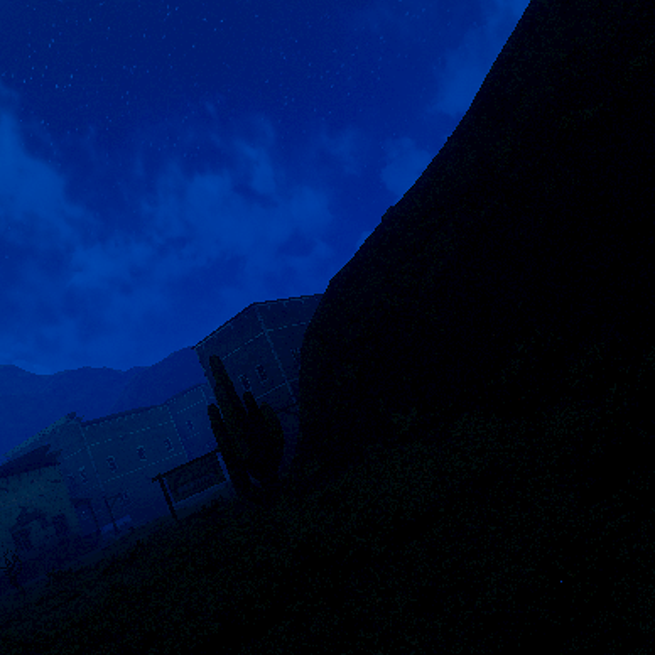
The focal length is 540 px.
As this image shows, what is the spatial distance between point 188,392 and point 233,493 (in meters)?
55.2

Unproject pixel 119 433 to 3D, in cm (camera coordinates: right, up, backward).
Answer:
(-2288, -1158, -5927)

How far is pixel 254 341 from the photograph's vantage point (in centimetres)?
3989

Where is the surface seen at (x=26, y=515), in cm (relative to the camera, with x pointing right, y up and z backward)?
(-2144, -1338, -3860)

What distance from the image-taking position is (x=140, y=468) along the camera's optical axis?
59.5 m

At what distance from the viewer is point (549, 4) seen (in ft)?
45.1

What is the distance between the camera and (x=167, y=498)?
72.5 ft

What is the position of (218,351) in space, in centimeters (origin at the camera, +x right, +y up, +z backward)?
(-862, -196, -4240)

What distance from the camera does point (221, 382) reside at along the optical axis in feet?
46.5

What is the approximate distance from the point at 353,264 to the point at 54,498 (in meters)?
36.3

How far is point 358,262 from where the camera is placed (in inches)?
663

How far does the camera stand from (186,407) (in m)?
79.7

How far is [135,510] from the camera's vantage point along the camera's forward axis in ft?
186

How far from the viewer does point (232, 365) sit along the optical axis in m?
41.7
